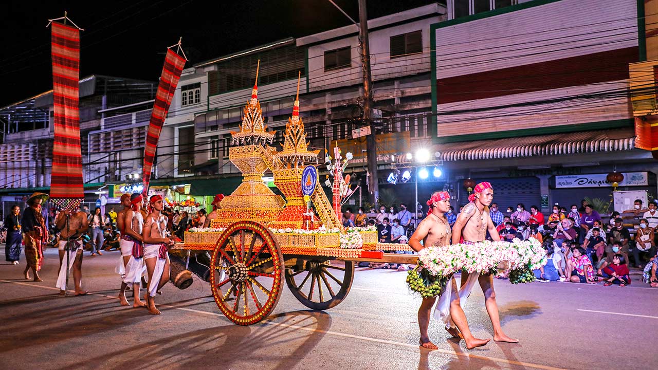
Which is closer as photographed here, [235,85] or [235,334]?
[235,334]

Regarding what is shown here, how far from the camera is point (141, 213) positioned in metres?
9.48

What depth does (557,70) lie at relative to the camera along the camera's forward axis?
762 inches

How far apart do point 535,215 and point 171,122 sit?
25782mm

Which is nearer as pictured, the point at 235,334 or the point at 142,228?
the point at 235,334

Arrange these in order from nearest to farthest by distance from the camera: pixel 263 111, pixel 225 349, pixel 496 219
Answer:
pixel 225 349, pixel 496 219, pixel 263 111

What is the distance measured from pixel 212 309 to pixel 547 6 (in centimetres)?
1762

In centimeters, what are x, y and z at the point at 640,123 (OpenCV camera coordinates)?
(1032, -203, 1683)

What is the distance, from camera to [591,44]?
61.3 feet

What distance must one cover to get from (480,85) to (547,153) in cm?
476

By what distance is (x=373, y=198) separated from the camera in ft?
59.4

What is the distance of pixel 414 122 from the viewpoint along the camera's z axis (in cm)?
2392

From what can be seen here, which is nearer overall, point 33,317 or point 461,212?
point 461,212

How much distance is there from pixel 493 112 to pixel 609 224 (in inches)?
299

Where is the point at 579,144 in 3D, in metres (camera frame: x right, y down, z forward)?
(8.40, -1.37, 17.03)

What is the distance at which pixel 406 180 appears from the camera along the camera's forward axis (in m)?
21.7

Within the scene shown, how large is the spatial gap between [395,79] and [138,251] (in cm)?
1752

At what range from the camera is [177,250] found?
882 centimetres

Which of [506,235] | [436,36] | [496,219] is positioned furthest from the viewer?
[436,36]

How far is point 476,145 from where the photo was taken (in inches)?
797

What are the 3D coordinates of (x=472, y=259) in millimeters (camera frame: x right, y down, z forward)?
(1683, 870, 5953)

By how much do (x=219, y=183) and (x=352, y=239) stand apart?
20193 millimetres

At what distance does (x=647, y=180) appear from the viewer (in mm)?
17719
